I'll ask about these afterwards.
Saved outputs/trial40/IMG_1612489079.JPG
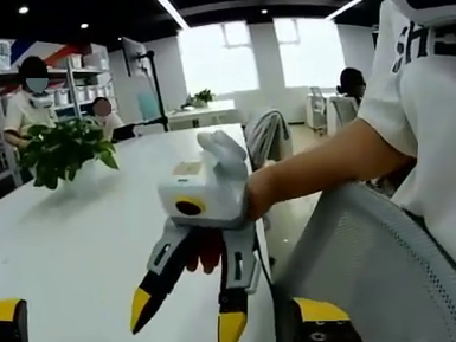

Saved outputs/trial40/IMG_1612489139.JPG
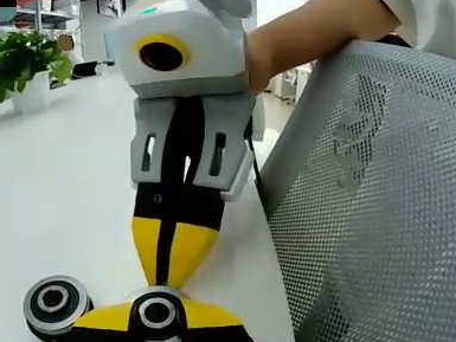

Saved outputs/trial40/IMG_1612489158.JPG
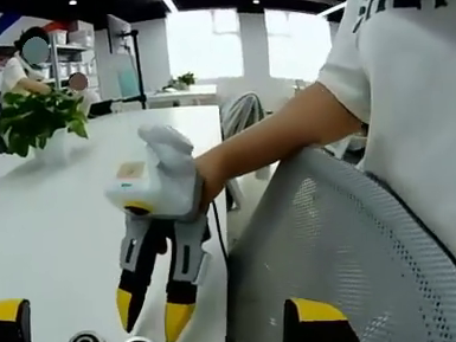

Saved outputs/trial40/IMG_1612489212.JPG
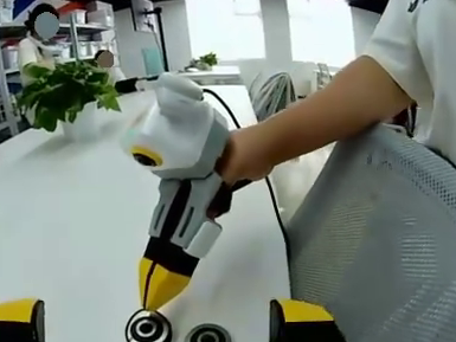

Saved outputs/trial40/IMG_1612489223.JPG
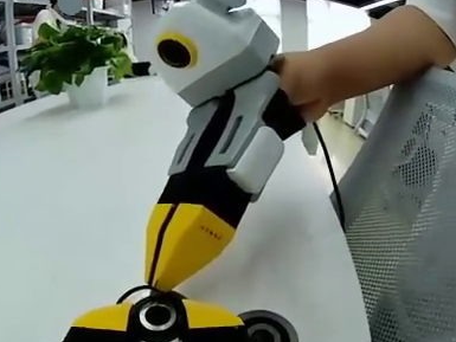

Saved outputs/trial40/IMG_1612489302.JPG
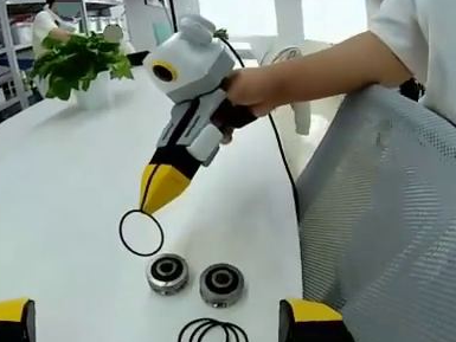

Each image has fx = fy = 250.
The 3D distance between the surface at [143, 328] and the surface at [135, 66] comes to 6.5 feet.
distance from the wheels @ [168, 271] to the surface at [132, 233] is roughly 0.3 feet
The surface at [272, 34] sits 16.6 feet from the camera.
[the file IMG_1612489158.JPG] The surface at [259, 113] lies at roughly 3.9 feet from the camera.
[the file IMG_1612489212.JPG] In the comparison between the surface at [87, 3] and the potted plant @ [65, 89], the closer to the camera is the potted plant @ [65, 89].
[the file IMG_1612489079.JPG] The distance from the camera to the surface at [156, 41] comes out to 17.4 feet.
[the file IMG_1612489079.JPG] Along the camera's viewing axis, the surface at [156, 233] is 1.7 feet out.
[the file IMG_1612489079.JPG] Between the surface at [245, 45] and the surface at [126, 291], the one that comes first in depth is the surface at [126, 291].
